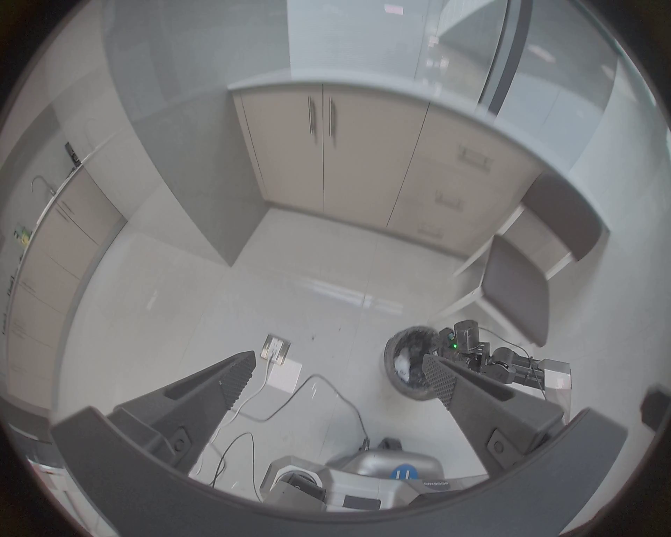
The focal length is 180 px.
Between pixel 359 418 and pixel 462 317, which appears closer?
pixel 359 418

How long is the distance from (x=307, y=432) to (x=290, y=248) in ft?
3.124

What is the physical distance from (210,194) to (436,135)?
945 millimetres

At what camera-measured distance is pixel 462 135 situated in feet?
1.539

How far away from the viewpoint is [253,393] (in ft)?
2.187

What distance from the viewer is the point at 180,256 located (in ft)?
3.245

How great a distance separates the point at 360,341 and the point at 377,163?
0.806m

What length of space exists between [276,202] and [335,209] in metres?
0.387

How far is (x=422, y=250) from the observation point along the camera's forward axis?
1.091 meters

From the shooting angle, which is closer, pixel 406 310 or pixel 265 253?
pixel 406 310

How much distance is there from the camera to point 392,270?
1013 millimetres

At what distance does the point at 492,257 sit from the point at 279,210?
1.232 meters

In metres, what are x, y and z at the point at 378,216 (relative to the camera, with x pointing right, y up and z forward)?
(0.237, 0.280, 0.956)

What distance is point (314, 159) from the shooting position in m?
0.759

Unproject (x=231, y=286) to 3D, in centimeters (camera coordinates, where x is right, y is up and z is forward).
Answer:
(-57.2, -10.2, 91.7)

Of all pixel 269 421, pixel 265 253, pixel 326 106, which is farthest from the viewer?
pixel 265 253

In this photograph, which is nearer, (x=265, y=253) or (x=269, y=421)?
(x=269, y=421)

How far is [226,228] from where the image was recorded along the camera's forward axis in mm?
843

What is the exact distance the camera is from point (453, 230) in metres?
0.854

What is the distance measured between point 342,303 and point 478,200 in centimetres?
82.0

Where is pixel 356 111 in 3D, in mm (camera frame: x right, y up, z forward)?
(78, 571, 532)

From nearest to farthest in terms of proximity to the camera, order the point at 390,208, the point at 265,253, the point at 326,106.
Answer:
the point at 326,106 < the point at 390,208 < the point at 265,253

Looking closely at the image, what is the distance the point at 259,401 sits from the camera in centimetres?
65.5
